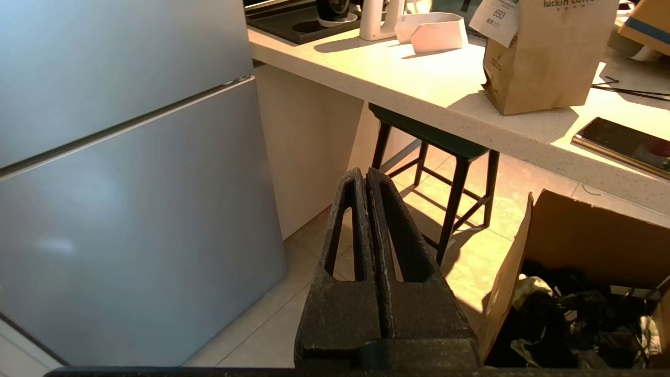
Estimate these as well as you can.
What's the 3D distance the point at (559, 33) to the point at (583, 76)? 8.0cm.
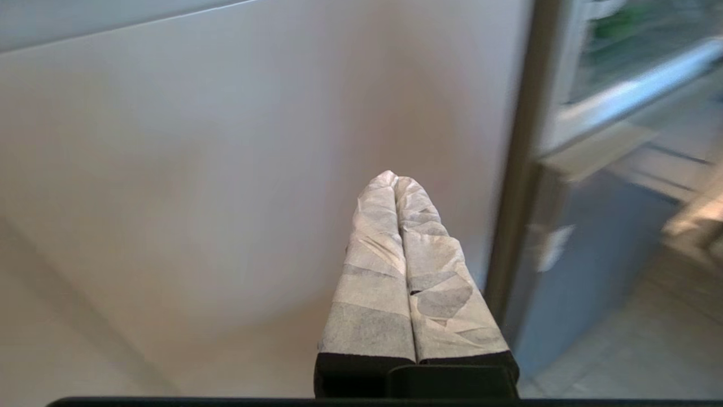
What's the 3D distance the point at (674, 269) to the point at (706, 347)? 28.1cm.
